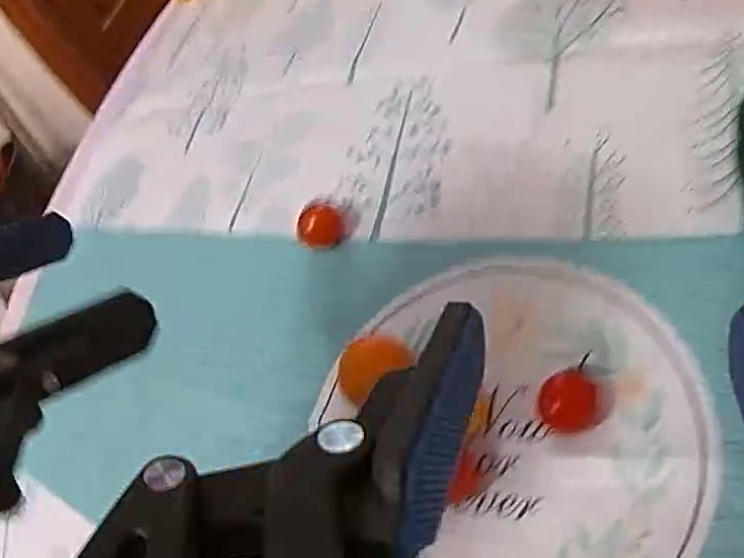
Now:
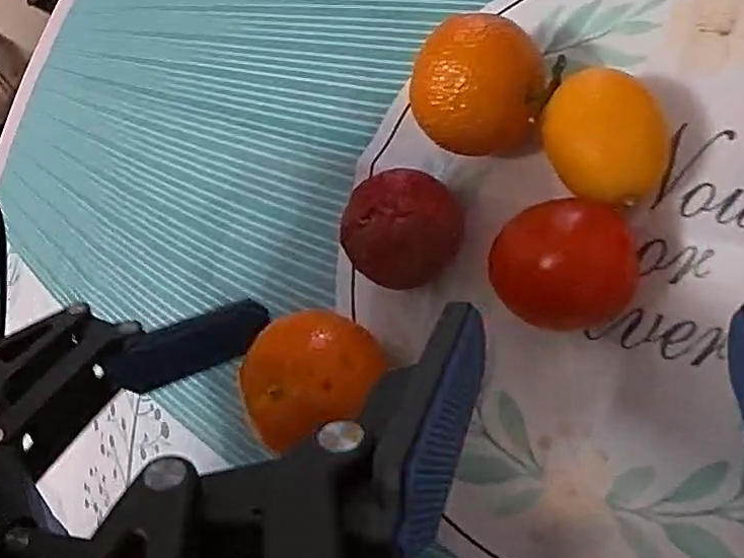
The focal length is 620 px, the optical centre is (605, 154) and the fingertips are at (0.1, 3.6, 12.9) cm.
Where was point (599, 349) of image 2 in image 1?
[464, 517]
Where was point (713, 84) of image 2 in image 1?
[510, 360]
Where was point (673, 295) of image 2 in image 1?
[501, 482]
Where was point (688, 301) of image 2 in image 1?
[510, 484]
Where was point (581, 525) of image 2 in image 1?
out of view
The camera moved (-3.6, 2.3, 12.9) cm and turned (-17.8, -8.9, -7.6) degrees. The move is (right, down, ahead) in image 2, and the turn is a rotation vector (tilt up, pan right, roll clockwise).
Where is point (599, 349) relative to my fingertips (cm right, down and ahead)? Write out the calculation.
In image 1: (464, 517)
Lens distortion: too large to triangulate
Estimated depth ≈ 15.5 cm
Right of the camera = (x − centre x) × depth ÷ focal length = (599 − 605) × 15.5 ÷ 620 = -0.1 cm
Down from the camera = (y − centre y) × depth ÷ focal length = (349 − 154) × 15.5 ÷ 620 = 4.9 cm
From the fingertips = (right, down, depth) − fingertips = (-0.1, 4.9, 15.5) − (0.1, 3.6, 12.9) = (-0.2, 1.3, 2.6) cm
If I closed now, would that point be between the fingertips? no
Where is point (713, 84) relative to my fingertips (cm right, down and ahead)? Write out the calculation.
In image 1: (510, 360)
Lens distortion: small
Corrected for the turn = (510, 360) rotated by (17.8, 8.9, 7.6) degrees = (597, 152)
Disparity in x = 597 − 713 = -116 px
Pixels from centre = 597 − 605 = -8 px
Depth = (focal length × move right − pixels from centre × move ahead) ÷ disparity = (620 × (-3.6) − (-8) × 12.9) ÷ (-116) = (-2232 − (-103.2)) ÷ (-116) = -2128.8 ÷ (-116) = 18.4 cm
Right of the camera = (x − centre x) × depth ÷ focal length = (713 − 605) × 18.4 ÷ 620 = 3.2 cm
Down from the camera = (y − centre y) × depth ÷ focal length = (84 − 154) × 18.4 ÷ 620 = -2.1 cm
From the fingertips = (right, down, depth) − fingertips = (3.2, -2.1, 18.4) − (0.1, 3.6, 12.9) = (3.1, -5.7, 5.5) cm
If I closed now, would that point be between the fingertips? no
